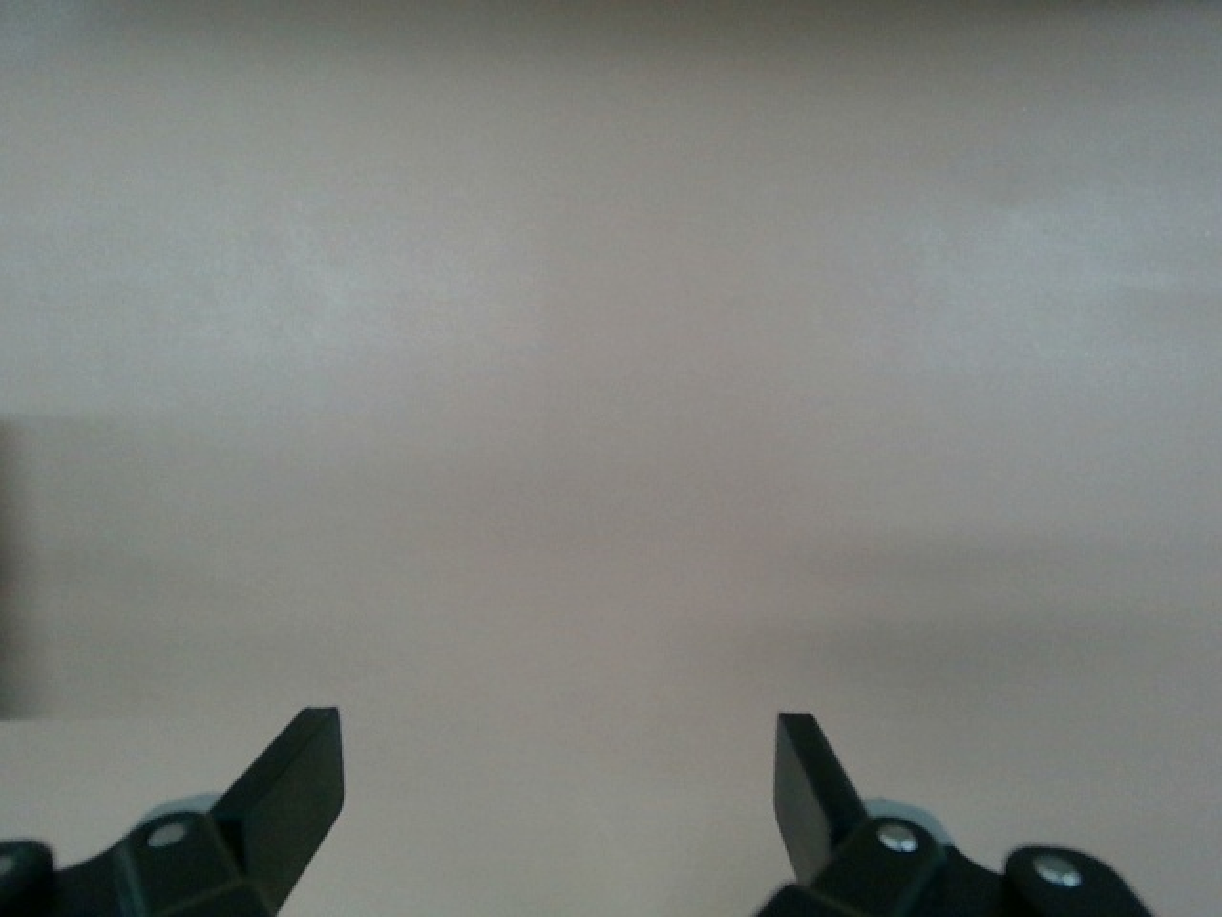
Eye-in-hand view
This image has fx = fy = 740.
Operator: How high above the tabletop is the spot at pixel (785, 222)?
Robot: Measured up from the tabletop, the spot at pixel (785, 222) is at 0.000 m.
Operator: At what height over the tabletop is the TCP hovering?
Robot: The tool tip's height over the tabletop is 0.432 m.
